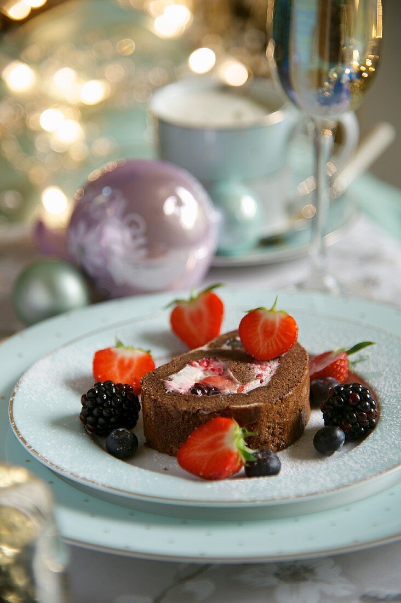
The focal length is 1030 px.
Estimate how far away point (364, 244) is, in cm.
64.2
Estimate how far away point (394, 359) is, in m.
0.465
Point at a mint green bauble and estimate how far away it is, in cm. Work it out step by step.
Location: (48, 290)
Endpoints: (12, 301), (84, 279)
Apparent size = √((84 − 12)² + (301 − 279)²) = 75 px
Actual size ≈ 4.0 cm
Distance = focal length × actual size ÷ apparent size = 1030 × 4.0 ÷ 75 = 54.9 cm
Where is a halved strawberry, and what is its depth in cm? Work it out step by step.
Location: (215, 449)
Endpoints: (178, 464), (252, 434)
Apparent size = √((252 − 178)² + (464 − 434)²) = 80 px
Actual size ≈ 3.1 cm
Distance = focal length × actual size ÷ apparent size = 1030 × 3.1 ÷ 80 = 39.9 cm
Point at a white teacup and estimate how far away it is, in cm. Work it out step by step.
Location: (235, 140)
Endpoints: (150, 101), (339, 166)
Apparent size = √((339 − 150)² + (166 − 101)²) = 200 px
Actual size ≈ 12.1 cm
Distance = focal length × actual size ÷ apparent size = 1030 × 12.1 ÷ 200 = 62.3 cm
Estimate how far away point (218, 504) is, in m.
0.369
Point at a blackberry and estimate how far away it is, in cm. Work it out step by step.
Location: (109, 408)
Endpoints: (79, 416), (138, 399)
Apparent size = √((138 − 79)² + (416 − 399)²) = 61 px
Actual size ≈ 2.6 cm
Distance = focal length × actual size ÷ apparent size = 1030 × 2.6 ÷ 61 = 43.9 cm
